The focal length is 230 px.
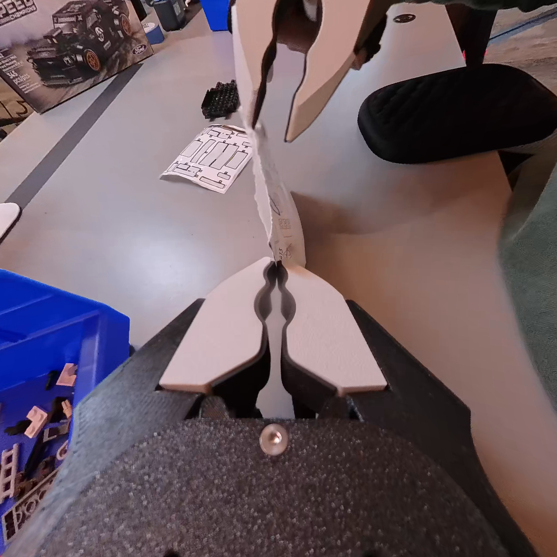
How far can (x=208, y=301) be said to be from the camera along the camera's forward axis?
0.302 feet

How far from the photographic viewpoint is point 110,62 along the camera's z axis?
472mm

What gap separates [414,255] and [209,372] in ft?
0.620

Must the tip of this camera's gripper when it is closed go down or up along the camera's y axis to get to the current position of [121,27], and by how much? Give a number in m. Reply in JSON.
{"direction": "up", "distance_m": 0.473}

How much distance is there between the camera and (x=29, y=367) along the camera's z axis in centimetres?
18.0

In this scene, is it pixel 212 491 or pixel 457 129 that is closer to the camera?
pixel 212 491

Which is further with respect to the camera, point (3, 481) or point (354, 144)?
point (354, 144)

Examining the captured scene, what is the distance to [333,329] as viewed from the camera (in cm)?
8.1

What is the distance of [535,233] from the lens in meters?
0.156

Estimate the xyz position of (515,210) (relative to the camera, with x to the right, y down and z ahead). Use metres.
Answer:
(0.193, -0.056, 0.191)

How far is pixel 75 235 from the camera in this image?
0.274 meters

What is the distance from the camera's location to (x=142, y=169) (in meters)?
0.315

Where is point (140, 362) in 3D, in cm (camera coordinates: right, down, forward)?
(-4.0, 2.5, 6.8)

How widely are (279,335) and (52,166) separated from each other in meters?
0.444

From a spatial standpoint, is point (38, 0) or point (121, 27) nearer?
point (38, 0)

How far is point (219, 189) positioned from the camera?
27.0 centimetres

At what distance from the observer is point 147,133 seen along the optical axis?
0.358m

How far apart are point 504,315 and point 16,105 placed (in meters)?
3.944

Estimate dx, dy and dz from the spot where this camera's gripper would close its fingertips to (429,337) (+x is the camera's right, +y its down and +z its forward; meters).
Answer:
(0.106, 0.051, 0.020)

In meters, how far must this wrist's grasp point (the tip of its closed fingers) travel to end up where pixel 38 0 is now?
0.618

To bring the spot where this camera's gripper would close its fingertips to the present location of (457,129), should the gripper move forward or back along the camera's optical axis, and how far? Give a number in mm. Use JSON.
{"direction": "forward", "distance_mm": 81}

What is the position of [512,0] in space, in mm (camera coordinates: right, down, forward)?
(213, -253, 212)

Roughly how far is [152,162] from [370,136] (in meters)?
0.279

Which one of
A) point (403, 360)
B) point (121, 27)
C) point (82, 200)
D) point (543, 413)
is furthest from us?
point (121, 27)

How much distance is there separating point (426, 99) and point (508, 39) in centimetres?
243.2

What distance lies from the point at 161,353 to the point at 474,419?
176 millimetres

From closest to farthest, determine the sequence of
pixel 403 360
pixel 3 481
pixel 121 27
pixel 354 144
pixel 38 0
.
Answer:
pixel 403 360 → pixel 3 481 → pixel 354 144 → pixel 38 0 → pixel 121 27
